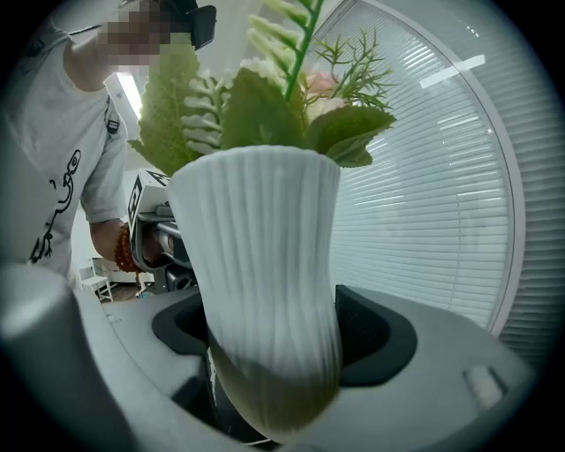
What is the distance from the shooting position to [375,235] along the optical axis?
1.451 feet

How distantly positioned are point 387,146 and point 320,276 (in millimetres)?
546

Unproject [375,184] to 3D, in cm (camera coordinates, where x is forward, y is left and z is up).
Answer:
(42.6, -35.0, 14.3)

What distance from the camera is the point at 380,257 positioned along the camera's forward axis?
1.398 ft

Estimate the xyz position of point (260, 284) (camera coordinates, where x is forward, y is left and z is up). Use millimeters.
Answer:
(55, 9, -27)

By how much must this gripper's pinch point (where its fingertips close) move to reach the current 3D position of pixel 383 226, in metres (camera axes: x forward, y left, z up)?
(0.308, -0.377, 0.038)

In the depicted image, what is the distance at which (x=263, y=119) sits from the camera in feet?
0.166

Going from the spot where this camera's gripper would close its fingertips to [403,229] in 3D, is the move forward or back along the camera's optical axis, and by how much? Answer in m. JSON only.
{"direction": "forward", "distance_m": 0.245}

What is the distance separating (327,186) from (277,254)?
3.9 centimetres

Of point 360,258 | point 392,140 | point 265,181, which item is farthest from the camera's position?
point 360,258

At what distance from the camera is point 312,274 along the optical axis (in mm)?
61

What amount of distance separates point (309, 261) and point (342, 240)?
58.9 centimetres

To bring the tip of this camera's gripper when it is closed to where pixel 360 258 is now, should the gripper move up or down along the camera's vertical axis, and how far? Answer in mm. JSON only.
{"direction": "down", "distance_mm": 97}

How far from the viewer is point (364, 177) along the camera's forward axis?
0.464m

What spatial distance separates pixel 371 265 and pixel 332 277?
0.758 feet

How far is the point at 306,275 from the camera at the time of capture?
60 mm

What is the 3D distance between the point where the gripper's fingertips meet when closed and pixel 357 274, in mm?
552

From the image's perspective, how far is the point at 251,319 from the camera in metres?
0.053

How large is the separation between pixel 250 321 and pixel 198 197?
0.200 feet

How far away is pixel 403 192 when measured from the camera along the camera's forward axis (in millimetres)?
342

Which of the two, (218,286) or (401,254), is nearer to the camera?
(218,286)

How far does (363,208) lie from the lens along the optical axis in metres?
0.484

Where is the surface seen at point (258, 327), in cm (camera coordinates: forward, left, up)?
(5.3, 1.1, -5.0)

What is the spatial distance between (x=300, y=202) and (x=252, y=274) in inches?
1.46

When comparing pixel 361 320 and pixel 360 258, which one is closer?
pixel 361 320

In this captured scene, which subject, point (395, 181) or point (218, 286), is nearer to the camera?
point (218, 286)

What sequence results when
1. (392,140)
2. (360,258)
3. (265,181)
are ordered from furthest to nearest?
(360,258), (392,140), (265,181)
